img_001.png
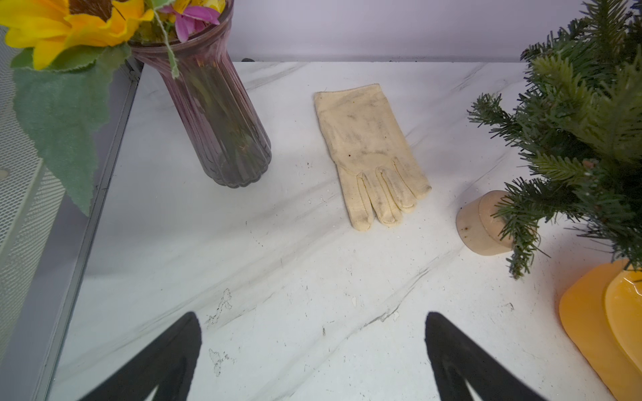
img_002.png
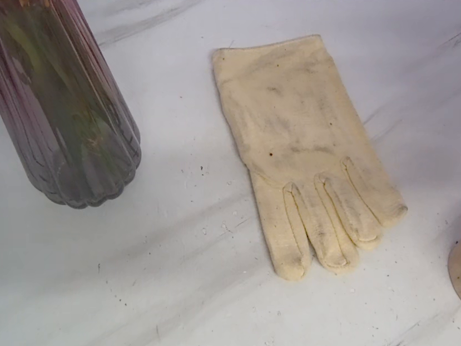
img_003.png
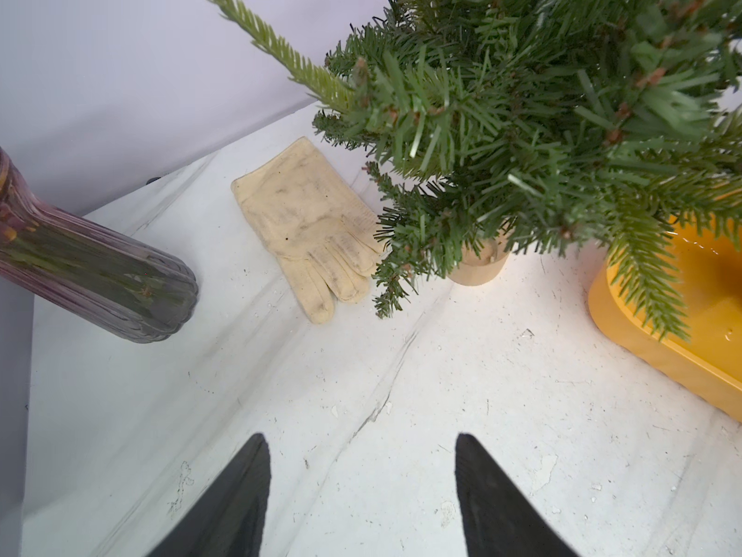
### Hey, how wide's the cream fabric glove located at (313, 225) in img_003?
Looks like 13.1 cm.

